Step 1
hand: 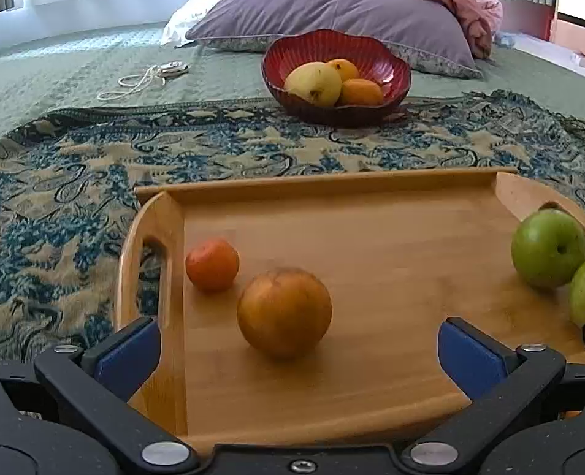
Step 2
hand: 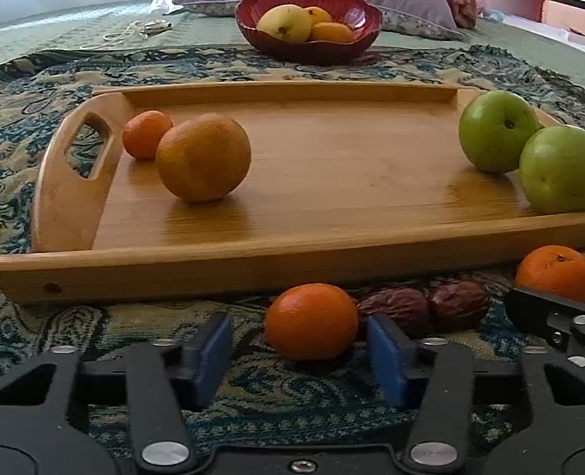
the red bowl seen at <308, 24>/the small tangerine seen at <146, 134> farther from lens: The red bowl
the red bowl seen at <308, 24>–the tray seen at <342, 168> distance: 38.4cm
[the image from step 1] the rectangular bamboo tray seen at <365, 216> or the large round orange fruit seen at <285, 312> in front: The large round orange fruit
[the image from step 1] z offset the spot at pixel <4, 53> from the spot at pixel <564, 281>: 100.6cm
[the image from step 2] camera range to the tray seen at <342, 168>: 29.3cm
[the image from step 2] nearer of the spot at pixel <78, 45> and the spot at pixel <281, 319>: The spot at pixel <281, 319>
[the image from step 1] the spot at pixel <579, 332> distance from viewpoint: 26.6cm
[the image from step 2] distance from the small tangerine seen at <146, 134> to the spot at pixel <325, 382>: 19.8cm
